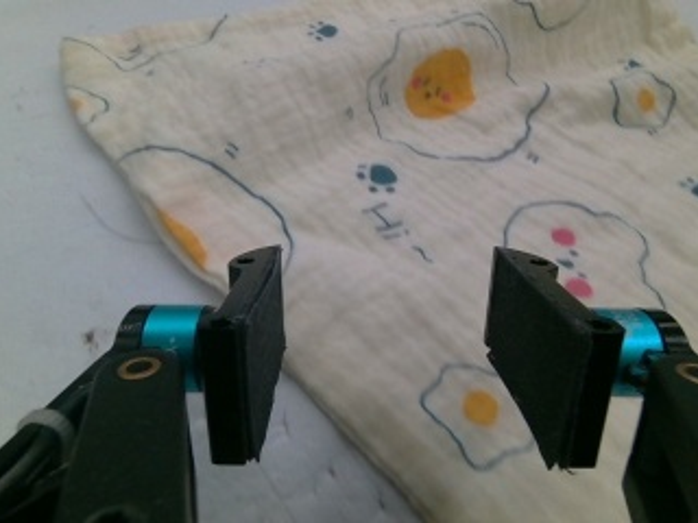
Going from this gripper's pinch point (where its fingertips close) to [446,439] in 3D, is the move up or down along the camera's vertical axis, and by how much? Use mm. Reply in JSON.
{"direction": "down", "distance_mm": 39}

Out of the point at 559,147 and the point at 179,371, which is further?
the point at 559,147

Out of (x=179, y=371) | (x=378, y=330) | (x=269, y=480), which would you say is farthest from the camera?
(x=378, y=330)

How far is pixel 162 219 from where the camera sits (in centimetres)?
15.7

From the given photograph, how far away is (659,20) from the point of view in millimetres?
266

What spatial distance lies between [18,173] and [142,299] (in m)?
0.07

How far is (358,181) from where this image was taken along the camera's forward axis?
17.7 cm

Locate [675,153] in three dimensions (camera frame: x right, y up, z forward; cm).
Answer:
(14.0, 4.6, 20.4)

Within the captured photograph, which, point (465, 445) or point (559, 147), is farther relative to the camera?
point (559, 147)

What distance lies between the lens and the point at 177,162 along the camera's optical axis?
174mm

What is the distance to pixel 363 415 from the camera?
0.13 metres

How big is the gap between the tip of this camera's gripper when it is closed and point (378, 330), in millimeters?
30

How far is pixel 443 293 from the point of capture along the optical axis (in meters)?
0.15

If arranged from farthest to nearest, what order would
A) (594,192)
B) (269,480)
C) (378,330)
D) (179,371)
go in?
(594,192), (378,330), (269,480), (179,371)

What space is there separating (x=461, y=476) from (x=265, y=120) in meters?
0.15

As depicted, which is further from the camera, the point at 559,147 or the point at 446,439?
the point at 559,147

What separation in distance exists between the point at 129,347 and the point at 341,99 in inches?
6.22

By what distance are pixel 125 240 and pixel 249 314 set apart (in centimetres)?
9.6

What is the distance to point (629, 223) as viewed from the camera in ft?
0.58

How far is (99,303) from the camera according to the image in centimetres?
13.7

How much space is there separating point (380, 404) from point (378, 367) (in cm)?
1.1

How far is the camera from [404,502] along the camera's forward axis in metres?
0.12

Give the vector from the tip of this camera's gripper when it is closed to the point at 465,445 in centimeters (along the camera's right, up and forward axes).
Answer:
(2.3, -4.1, 1.0)

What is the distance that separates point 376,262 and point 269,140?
0.226 ft

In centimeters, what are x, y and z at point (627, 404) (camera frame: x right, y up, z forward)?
(7.1, -3.6, 12.1)

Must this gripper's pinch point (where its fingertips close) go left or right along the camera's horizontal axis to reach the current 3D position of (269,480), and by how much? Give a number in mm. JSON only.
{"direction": "left", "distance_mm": 27}

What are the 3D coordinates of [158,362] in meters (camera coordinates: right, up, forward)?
(-0.028, -0.015, 0.068)
